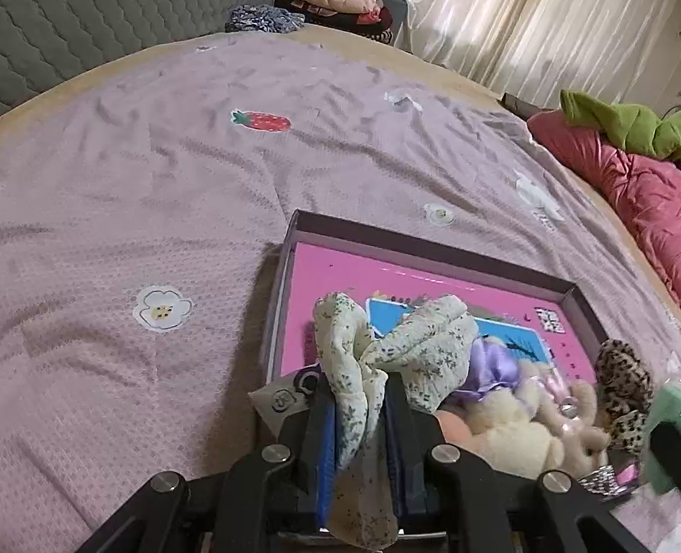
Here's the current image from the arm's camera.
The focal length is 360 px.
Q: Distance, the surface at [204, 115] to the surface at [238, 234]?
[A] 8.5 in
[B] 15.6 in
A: A
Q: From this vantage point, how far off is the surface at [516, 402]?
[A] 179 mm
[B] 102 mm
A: A
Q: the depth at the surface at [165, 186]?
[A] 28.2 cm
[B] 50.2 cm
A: A
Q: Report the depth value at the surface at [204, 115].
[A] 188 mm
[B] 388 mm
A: B
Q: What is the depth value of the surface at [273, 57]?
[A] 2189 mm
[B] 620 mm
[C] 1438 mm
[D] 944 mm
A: B
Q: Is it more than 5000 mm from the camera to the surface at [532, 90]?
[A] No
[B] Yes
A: A
